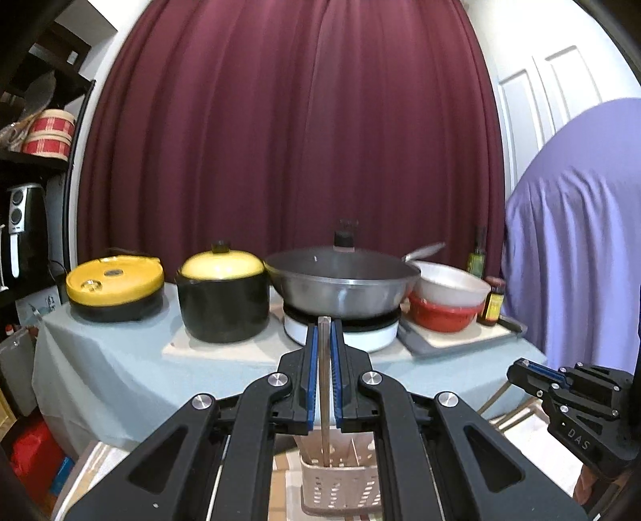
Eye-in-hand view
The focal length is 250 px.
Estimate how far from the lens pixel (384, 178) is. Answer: 32.9 inches.
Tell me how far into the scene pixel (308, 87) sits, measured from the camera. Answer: 27.1 inches.
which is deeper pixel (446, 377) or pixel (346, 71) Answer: Pixel (346, 71).
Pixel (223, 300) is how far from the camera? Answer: 17.5 inches.
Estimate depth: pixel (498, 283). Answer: 21.2 inches.
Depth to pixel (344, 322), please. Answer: 17.0 inches.
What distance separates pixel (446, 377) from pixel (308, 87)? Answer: 37.4 inches.
